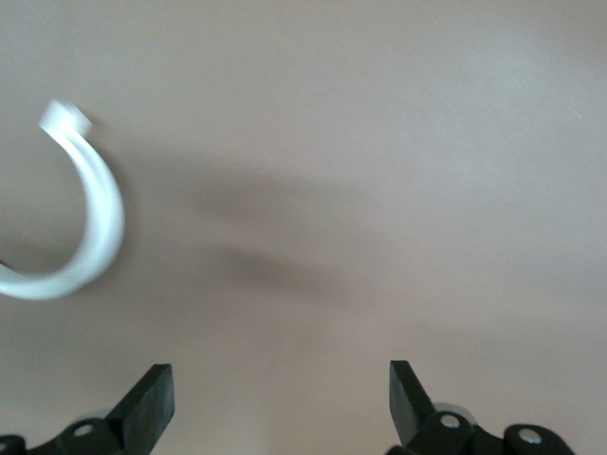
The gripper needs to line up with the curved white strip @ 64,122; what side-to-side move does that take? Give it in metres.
Just about 0.190 m left.

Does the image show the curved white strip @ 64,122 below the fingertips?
No.

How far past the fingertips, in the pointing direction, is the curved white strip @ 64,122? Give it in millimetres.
Still 149 mm.

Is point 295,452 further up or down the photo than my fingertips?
Point 295,452 is further down in the photo.

